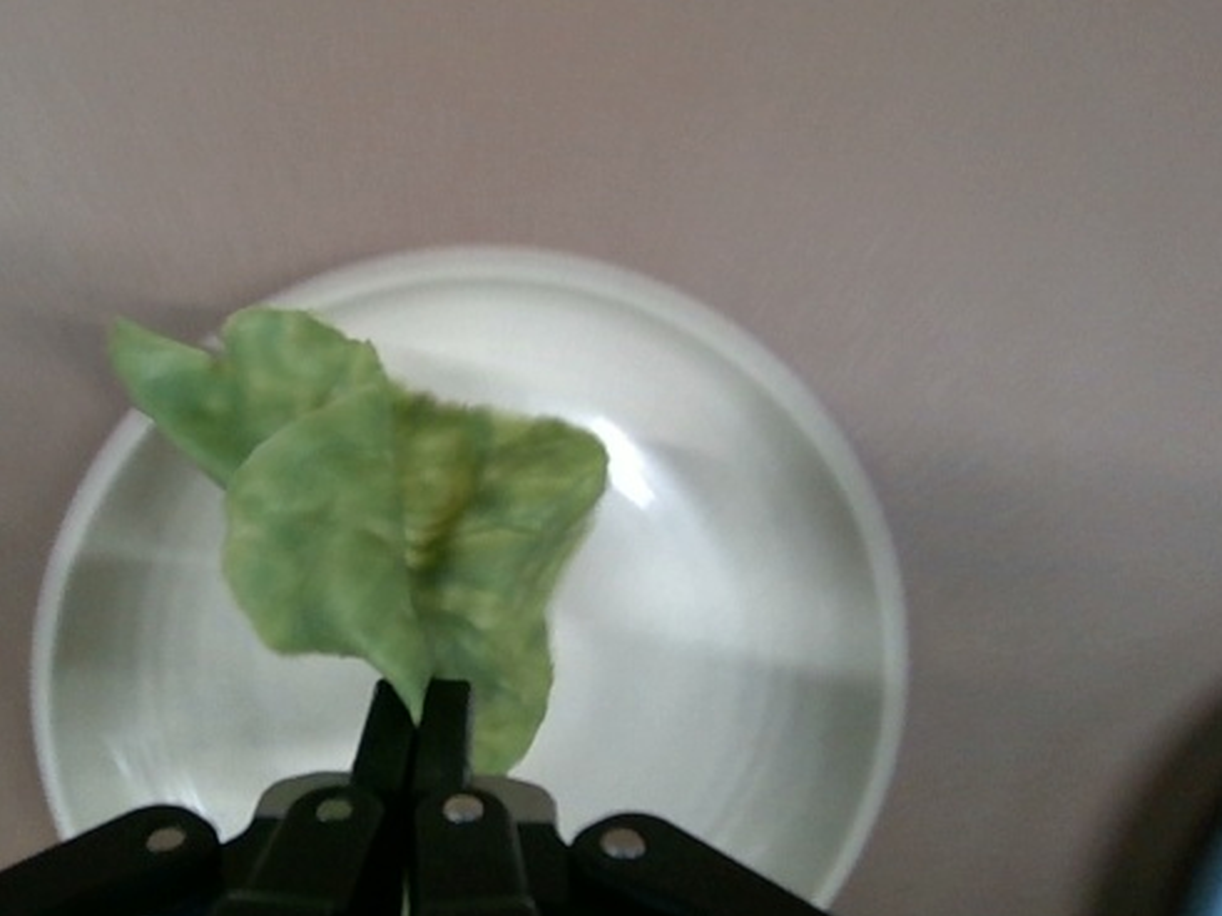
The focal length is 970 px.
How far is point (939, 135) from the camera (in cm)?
25.2
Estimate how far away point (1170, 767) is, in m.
0.272
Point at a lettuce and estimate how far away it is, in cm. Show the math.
Position in the image: (406, 526)
Endpoints: (275, 648), (388, 379)
Span in pixels = √((388 − 275)² + (648 − 379)²) = 292 px
Physical span ≈ 5.8 cm
Depth = focal length × physical span ÷ span in pixels = 970 × 5.8 ÷ 292 = 19.3 cm
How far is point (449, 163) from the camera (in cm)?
24.1
